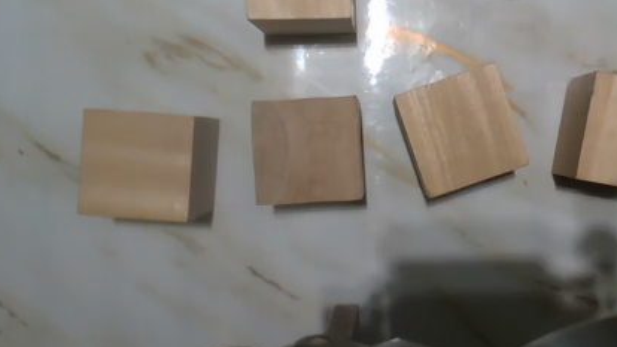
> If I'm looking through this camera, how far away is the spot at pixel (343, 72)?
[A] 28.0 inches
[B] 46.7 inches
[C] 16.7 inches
[C] 16.7 inches
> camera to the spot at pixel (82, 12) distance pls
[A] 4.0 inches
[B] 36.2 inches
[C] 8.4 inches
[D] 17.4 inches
[D] 17.4 inches
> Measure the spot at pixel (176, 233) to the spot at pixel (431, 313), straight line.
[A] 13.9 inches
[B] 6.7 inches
[B] 6.7 inches
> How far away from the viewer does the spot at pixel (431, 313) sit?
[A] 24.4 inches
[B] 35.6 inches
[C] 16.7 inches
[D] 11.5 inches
[C] 16.7 inches
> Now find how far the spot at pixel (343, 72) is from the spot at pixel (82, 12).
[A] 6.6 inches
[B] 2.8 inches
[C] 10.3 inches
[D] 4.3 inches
[A] 6.6 inches
